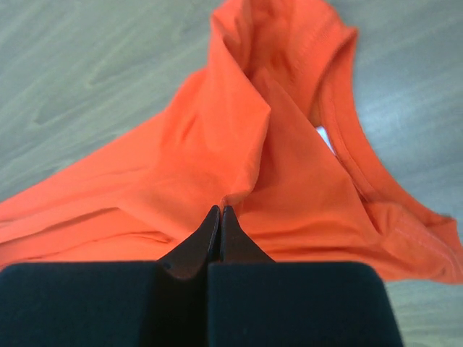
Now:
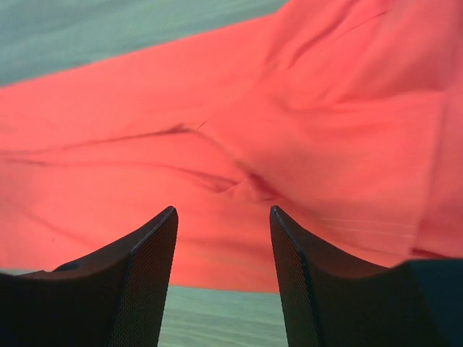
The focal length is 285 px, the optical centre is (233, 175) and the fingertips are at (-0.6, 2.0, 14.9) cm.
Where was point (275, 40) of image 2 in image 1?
[168, 127]
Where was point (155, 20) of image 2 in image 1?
[95, 126]
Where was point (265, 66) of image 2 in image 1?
[162, 149]
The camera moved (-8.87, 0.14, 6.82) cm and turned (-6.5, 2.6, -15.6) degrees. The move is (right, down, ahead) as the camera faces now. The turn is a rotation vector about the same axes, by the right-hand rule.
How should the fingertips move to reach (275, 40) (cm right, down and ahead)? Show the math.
Match in image 1: (168, 127)
Lens distortion: small
Without the rotation = (168, 127) rotated by (6.5, -2.6, 15.6) degrees = (173, 74)
Disparity in x = 173 - 275 = -102 px
Pixels from centre = 173 - 233 = -60 px
Depth = (focal length × move right - pixels from centre × move ahead) / disparity = (285 × (-8.87) - (-60) × 6.82) / (-102) = (-2527.95 - (-409.2)) / (-102) = -2118.75 / (-102) = 20.8 cm
Right of the camera = (x - centre x) × depth / focal length = (275 - 233) × 20.8 / 285 = 3.1 cm
Down from the camera = (y - centre y) × depth / focal length = (40 - 175) × 20.8 / 285 = -9.9 cm
Offset = (right, down, depth) - fingertips = (3.1, -9.9, 20.8) - (-0.6, 2.0, 14.9) = (3.7, -11.9, 5.9) cm
Would closing now pinch that exact spot? no
